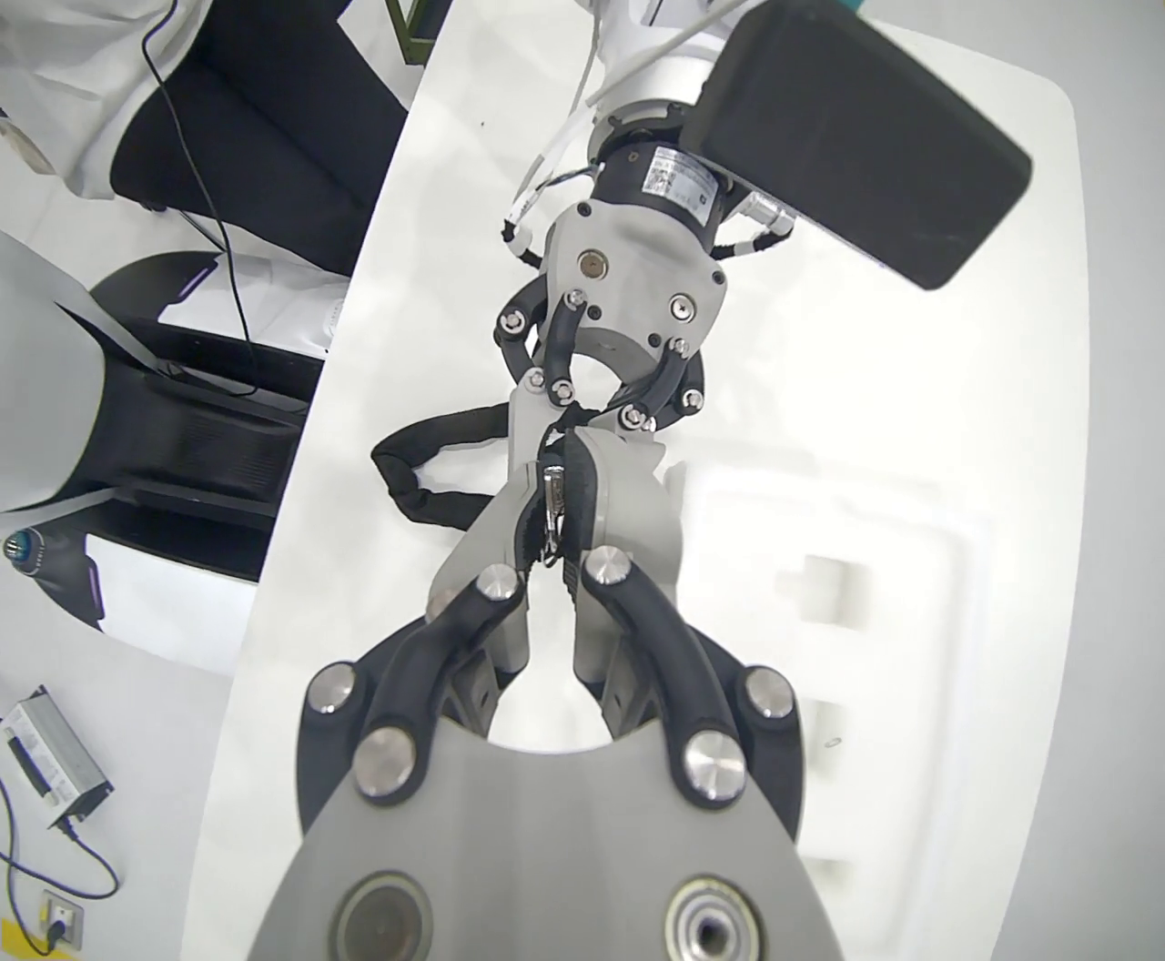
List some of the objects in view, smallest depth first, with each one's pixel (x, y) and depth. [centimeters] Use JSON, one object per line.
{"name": "white foam tray", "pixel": [866, 595], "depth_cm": 26.6}
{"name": "black and white chair", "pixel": [138, 414], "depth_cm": 56.1}

